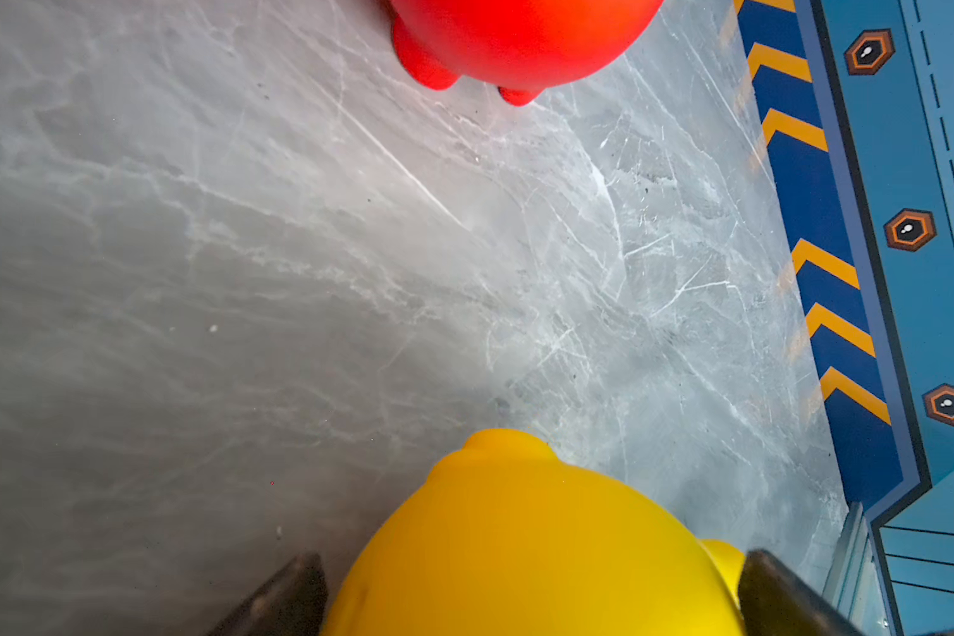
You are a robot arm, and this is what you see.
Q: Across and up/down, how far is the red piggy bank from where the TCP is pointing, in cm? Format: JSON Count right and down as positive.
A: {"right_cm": 0, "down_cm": -11}
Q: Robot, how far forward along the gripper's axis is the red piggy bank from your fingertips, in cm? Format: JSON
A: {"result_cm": 9}
